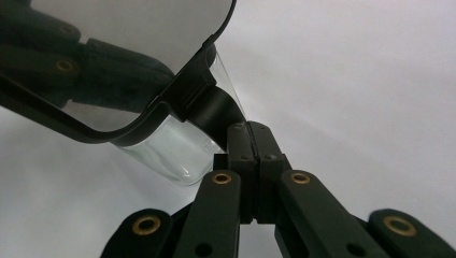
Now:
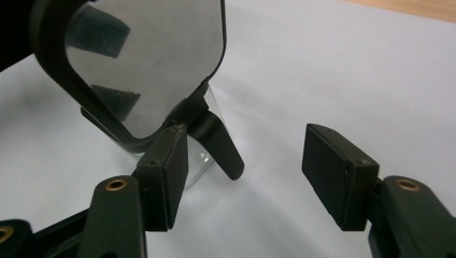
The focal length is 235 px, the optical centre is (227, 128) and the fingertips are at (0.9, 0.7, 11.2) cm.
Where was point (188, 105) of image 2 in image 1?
[185, 79]
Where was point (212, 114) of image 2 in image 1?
[222, 91]
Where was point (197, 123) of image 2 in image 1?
[200, 104]
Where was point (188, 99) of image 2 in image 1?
[184, 69]
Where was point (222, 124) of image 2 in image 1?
[235, 105]
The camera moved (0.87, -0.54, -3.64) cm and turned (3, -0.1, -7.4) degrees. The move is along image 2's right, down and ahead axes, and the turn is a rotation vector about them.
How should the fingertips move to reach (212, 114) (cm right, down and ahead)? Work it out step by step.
Match in image 1: (222, 91)
Lens distortion: small
With the camera's turn undone = (222, 91) rotated by (-3, 0.1, 7.4) degrees = (226, 103)
Parallax in x = 226 − 212 = 14 px
Pixels from centre = 226 − 227 = -1 px
Depth = (focal length × move right − pixels from centre × move ahead) / parallax = (235 × 0.87 − (-1) × (-3.64)) / 14 = (204.45 − 3.64) / 14 = 200.81 / 14 = 14.3 cm
Right of the camera = (x − centre x) × depth / focal length = (212 − 227) × 14.3 / 235 = -0.9 cm
Down from the camera = (y − centre y) × depth / focal length = (114 − 128) × 14.3 / 235 = -0.9 cm
From the fingertips = (right, down, depth) − fingertips = (-0.9, -0.9, 14.3) − (0.9, 0.7, 11.2) = (-1.8, -1.6, 3.1) cm
Between the fingers? no
